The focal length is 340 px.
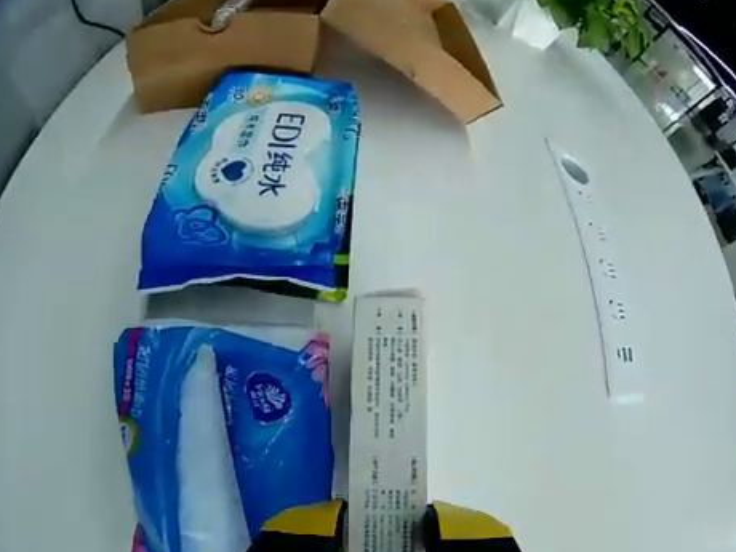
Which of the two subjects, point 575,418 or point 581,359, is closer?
point 575,418

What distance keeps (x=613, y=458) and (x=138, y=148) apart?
0.46 metres

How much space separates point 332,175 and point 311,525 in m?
0.17

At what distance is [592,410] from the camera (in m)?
0.20

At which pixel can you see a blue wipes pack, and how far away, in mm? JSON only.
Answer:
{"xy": [255, 173], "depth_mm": 176}

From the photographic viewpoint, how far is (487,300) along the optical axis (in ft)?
0.71

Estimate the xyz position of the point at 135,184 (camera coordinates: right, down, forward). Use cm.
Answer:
(-16.8, -7.6, 20.0)

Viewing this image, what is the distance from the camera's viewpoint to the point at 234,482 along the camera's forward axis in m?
0.09

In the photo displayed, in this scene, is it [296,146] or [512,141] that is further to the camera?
[512,141]

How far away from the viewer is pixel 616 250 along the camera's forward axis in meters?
0.29

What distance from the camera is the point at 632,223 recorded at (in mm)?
325

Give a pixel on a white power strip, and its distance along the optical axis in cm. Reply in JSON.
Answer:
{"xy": [599, 293], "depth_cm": 25.2}

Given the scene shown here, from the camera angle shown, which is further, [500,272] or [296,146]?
[500,272]

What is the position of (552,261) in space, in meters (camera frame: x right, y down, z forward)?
(0.150, -0.018, 0.250)

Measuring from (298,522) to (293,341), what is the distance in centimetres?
7.2

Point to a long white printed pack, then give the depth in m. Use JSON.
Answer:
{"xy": [388, 429], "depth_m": 0.108}

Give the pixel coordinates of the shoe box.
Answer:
(223, 37)

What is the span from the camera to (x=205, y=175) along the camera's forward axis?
170mm

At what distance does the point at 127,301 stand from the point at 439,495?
0.708ft

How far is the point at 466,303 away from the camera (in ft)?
0.70

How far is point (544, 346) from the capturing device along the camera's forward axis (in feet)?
0.70
